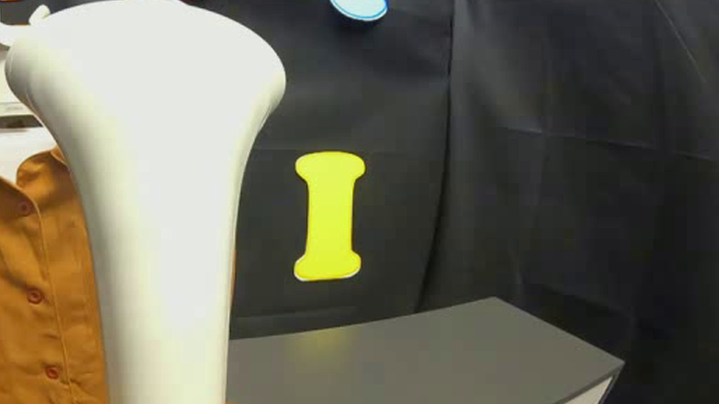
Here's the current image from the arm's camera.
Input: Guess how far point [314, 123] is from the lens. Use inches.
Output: 37.8 inches or so.
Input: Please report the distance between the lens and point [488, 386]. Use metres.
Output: I'd say 0.505 metres.
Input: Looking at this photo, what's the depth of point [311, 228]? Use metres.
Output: Maybe 0.990 metres.
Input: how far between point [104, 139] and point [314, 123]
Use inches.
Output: ~34.8 inches
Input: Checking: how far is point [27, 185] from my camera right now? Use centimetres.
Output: It's about 32.5 centimetres away.
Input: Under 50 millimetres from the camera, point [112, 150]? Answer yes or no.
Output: no
